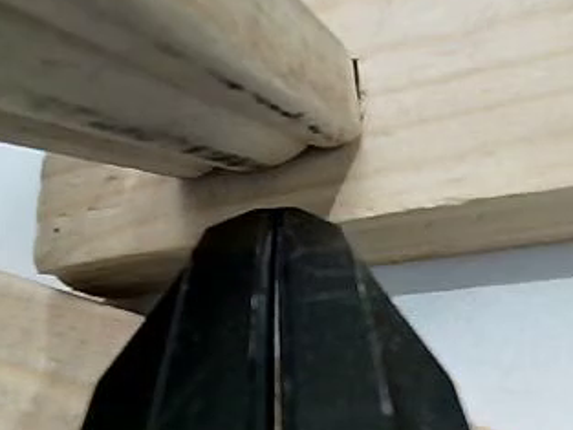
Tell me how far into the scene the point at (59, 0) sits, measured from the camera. 4.7 centimeters.
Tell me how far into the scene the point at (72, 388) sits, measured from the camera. 9.8 centimeters.
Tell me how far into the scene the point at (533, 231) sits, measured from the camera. 9.7 centimeters.
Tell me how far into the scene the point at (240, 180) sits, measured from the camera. 9.8 centimeters.
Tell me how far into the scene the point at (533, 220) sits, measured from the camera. 9.3 centimeters.
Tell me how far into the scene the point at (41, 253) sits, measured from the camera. 11.4 centimeters.
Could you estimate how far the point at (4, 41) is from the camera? 4.9 centimeters.
